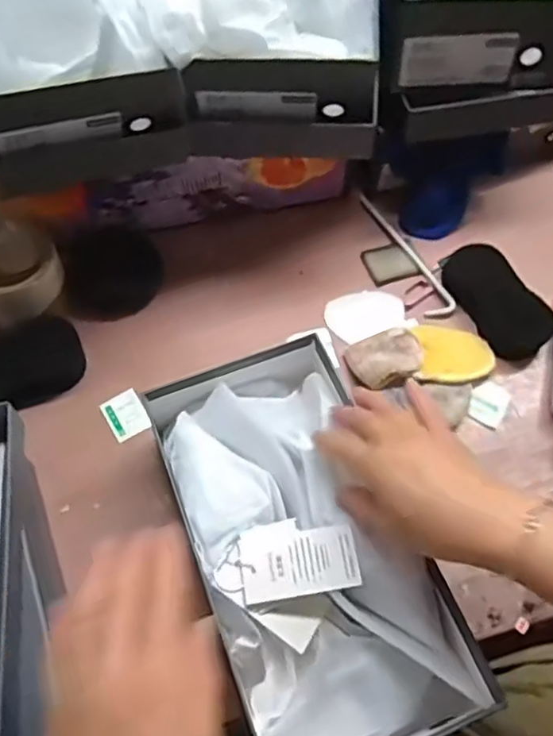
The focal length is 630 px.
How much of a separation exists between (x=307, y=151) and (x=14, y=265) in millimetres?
289

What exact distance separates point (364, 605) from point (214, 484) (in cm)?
13.4

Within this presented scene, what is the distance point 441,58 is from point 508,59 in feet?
0.194

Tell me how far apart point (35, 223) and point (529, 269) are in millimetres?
510

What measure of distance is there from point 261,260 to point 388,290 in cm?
14.4

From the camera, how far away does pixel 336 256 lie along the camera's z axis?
691 millimetres

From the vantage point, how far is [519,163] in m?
0.702

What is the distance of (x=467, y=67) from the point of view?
571 mm

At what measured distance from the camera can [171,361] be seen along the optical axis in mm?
644

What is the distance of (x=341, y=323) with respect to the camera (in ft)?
2.107

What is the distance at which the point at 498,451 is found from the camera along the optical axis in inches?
23.36

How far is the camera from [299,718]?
450mm

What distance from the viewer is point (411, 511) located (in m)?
0.399

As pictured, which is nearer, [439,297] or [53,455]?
[53,455]

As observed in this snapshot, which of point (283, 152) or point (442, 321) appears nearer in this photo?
point (283, 152)

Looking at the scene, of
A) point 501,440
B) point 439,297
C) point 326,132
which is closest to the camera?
point 326,132

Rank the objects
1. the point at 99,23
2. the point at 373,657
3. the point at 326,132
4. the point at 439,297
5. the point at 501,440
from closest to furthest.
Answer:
the point at 99,23
the point at 373,657
the point at 326,132
the point at 501,440
the point at 439,297

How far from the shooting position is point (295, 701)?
0.450 m

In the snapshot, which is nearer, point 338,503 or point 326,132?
point 338,503

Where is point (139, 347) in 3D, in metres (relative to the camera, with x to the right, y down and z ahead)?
(-0.140, -0.022, 0.645)

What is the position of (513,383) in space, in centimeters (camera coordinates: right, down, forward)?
(23.1, 1.4, 62.6)

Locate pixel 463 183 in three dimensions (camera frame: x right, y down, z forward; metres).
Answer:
(0.203, -0.202, 0.681)

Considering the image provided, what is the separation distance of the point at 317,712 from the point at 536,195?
57.5 cm
